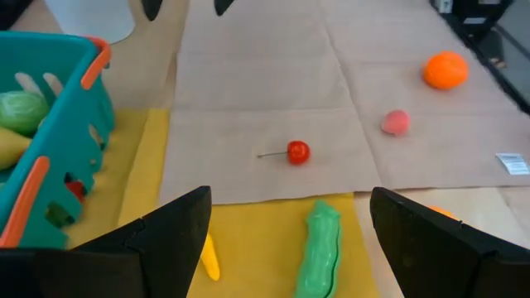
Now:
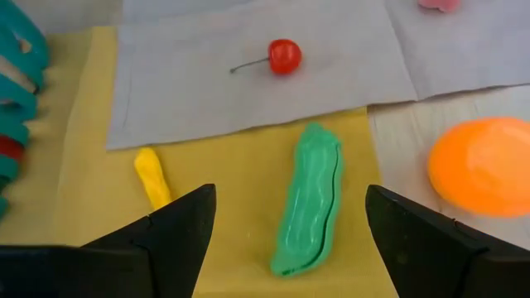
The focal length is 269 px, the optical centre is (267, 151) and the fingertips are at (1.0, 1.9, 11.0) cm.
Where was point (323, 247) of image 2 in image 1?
[331, 288]
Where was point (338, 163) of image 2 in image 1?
[339, 229]
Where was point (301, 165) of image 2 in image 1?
[314, 229]
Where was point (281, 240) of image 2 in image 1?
[301, 282]
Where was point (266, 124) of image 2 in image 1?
[285, 198]
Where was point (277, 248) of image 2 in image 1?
[298, 289]
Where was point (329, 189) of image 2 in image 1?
[334, 247]
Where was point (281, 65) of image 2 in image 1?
[297, 158]
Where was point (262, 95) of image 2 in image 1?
[281, 177]
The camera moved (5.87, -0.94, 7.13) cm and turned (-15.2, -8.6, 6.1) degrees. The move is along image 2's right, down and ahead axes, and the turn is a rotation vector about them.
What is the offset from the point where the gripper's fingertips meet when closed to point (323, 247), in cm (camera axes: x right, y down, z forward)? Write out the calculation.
Same point in image 1: (331, 288)
Lens distortion: small
Without the rotation = (331, 288) rotated by (15.2, 8.6, -6.1) degrees = (378, 202)
Disparity in x = 378 - 323 = 55 px
Pixels from centre = 378 - 267 = 111 px
Depth = (focal length * move right - pixels from centre * move ahead) / disparity = (269 * 5.87 - 111 * 7.13) / 55 = (1579.03 - 791.43) / 55 = 787.6 / 55 = 14.3 cm
Right of the camera = (x - centre x) * depth / focal length = (323 - 267) * 14.3 / 269 = 3.0 cm
Down from the camera = (y - centre y) * depth / focal length = (247 - 151) * 14.3 / 269 = 5.1 cm
Offset = (right, down, depth) - fingertips = (3.0, 5.1, 14.3) - (1.0, 1.9, 11.0) = (2.0, 3.2, 3.3) cm
Between the fingers? no
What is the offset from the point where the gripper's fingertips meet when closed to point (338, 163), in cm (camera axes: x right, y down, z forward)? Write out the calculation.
Same point in image 1: (339, 229)
Lens distortion: small
Without the rotation = (339, 229) rotated by (15.2, 8.6, -6.1) degrees = (385, 147)
Disparity in x = 385 - 338 = 47 px
Pixels from centre = 385 - 267 = 118 px
Depth = (focal length * move right - pixels from centre * move ahead) / disparity = (269 * 5.87 - 118 * 7.13) / 47 = (1579.03 - 841.34) / 47 = 737.69 / 47 = 15.7 cm
Right of the camera = (x - centre x) * depth / focal length = (338 - 267) * 15.7 / 269 = 4.1 cm
Down from the camera = (y - centre y) * depth / focal length = (163 - 151) * 15.7 / 269 = 0.7 cm
Offset = (right, down, depth) - fingertips = (4.1, 0.7, 15.7) - (1.0, 1.9, 11.0) = (3.1, -1.2, 4.7) cm
Between the fingers? no
